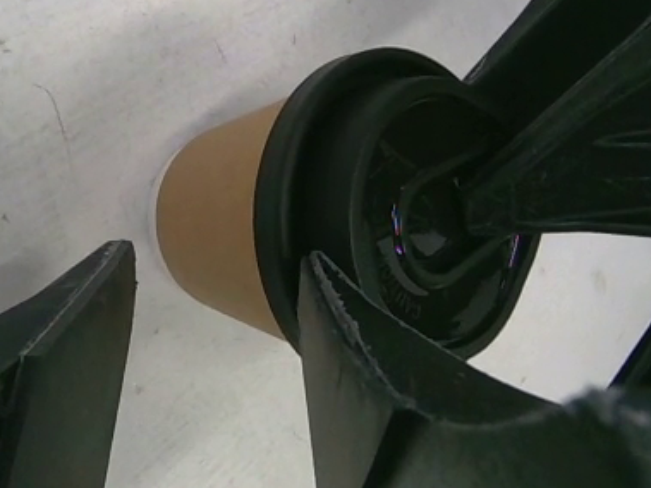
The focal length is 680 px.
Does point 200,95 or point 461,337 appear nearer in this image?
point 461,337

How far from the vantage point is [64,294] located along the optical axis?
10.7cm

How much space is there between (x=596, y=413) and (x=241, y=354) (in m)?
0.23

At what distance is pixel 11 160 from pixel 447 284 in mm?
134

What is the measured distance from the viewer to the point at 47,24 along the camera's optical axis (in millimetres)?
203

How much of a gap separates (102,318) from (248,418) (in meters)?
0.15

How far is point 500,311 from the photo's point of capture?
0.611 ft

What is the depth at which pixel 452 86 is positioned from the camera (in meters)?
0.17

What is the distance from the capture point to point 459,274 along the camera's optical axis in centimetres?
17.7

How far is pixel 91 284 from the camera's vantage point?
0.11m

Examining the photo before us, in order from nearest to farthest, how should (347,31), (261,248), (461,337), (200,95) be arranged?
(261,248) → (461,337) → (200,95) → (347,31)

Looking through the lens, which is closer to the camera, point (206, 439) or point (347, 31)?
point (206, 439)

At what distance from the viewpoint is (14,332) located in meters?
0.09

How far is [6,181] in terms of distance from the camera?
0.20 metres

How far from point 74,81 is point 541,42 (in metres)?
0.14

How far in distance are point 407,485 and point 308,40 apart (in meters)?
0.24

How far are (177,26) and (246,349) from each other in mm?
123

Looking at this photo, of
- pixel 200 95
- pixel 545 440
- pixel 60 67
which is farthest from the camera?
pixel 200 95

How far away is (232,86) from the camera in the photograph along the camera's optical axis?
9.82 inches

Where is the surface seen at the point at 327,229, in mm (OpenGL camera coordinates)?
(0, 3, -156)

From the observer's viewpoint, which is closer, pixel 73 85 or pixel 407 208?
pixel 407 208

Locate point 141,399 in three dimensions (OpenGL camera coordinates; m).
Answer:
(-0.064, -0.054, -0.232)

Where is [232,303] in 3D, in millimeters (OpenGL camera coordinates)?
(-26, -16, -187)
